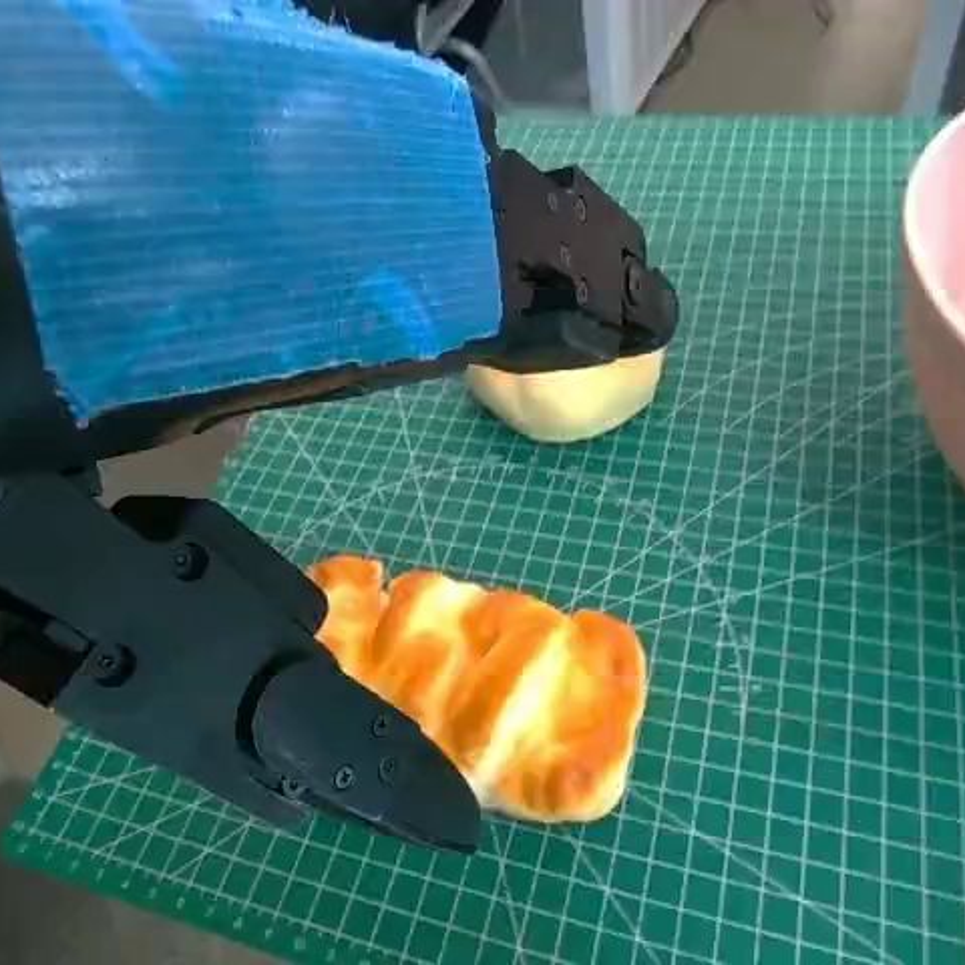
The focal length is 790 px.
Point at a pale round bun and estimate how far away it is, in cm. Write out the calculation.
Position in the image: (549, 407)
Endpoints: (485, 407), (654, 392)
Apparent span = √((654 - 485)² + (407 - 392)²) = 170 px
True span ≈ 6.3 cm
Distance = focal length × true span / apparent span = 790 × 6.3 / 170 = 29.3 cm
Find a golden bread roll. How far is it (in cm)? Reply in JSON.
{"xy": [527, 692], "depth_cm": 19.5}
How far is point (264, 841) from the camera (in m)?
0.227
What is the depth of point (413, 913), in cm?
20.9
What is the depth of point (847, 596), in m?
0.246
